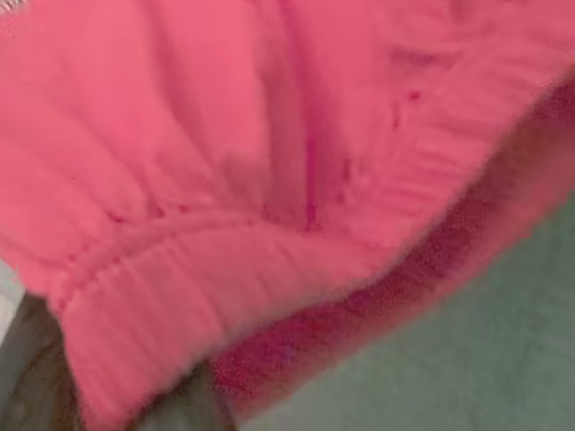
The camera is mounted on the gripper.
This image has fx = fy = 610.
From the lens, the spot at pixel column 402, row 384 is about 8.4 in away.
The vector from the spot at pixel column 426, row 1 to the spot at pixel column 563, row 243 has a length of 2.9 in.
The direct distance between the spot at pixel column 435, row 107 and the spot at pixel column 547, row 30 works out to 1.2 in.
